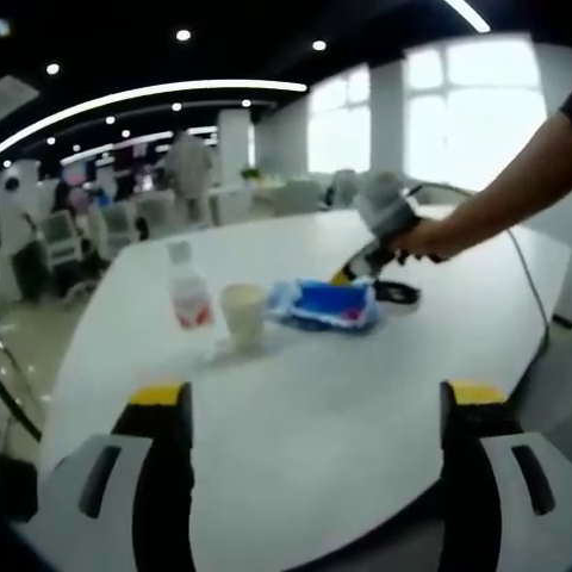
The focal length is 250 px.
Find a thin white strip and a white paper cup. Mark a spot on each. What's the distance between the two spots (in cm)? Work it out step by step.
Thin white strip: pixel (203, 84), depth ≈ 302.5 cm
White paper cup: pixel (243, 300), depth ≈ 33.4 cm
Offset across the image ≈ 376.9 cm
Depth offset = 302.5 - 33.4 = 269.1 cm
Straight-line distance = √(offset across the image² + depth offset²) = √(376.9² + 269.1²) = 463.1 cm
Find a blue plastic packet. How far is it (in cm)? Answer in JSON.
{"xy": [309, 304], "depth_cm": 44.5}
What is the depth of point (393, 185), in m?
0.286
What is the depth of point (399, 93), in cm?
241.1
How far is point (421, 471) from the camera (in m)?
0.179
